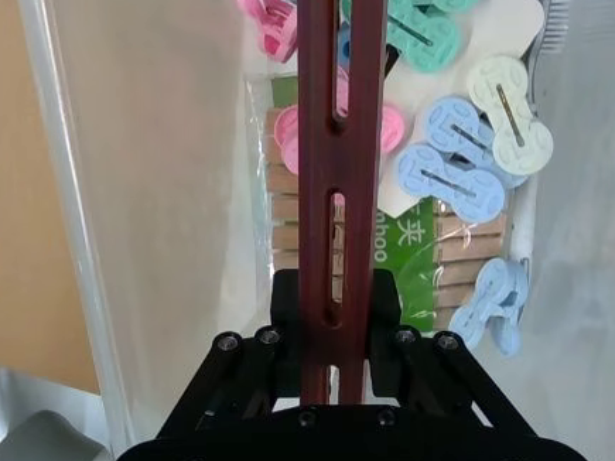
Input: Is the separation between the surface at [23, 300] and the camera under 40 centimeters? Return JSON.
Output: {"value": false}
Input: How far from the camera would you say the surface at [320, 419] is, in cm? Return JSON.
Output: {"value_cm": 12.0}
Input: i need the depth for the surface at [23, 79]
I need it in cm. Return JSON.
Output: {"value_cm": 41.9}
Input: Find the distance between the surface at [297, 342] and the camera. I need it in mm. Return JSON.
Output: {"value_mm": 159}
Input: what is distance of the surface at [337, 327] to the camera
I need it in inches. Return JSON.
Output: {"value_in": 6.2}
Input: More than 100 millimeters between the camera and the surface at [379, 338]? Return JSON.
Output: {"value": true}
